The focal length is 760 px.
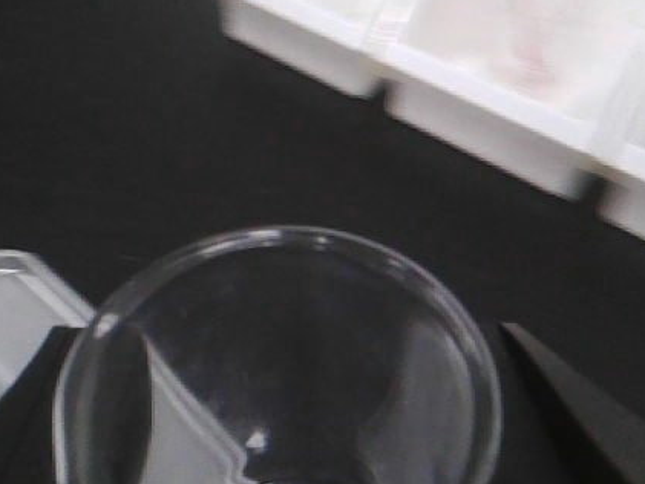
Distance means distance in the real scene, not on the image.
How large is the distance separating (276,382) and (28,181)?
366 mm

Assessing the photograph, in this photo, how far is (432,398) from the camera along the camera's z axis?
0.379 ft

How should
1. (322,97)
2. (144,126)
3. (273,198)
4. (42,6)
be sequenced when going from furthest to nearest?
(42,6), (322,97), (144,126), (273,198)

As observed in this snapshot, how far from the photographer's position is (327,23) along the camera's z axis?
1.696 ft

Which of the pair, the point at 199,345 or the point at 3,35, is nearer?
the point at 199,345

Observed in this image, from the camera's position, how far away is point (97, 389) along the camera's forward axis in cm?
9.4

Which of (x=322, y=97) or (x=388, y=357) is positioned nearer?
(x=388, y=357)

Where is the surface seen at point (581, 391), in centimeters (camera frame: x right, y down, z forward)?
(3.1, 1.8, 9.5)

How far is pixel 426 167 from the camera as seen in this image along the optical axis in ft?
1.66

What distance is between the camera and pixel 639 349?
0.41 meters

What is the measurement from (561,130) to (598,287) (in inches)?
3.69

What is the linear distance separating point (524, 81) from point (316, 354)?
1.695ft

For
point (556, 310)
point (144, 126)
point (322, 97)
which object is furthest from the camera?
point (322, 97)

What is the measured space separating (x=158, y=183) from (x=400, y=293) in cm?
36.5

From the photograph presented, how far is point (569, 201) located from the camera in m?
0.50

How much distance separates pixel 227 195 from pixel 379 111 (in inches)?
5.97

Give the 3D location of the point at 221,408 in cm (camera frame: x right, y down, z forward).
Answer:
(-1.6, 2.6, 12.2)

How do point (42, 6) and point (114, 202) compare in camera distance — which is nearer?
point (114, 202)

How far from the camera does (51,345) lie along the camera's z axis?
0.339 ft

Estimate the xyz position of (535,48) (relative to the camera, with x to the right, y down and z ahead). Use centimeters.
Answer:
(16.5, -15.1, 58.6)

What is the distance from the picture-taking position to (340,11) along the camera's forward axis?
657mm

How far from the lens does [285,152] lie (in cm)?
49.9

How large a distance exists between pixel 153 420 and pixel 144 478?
12 millimetres
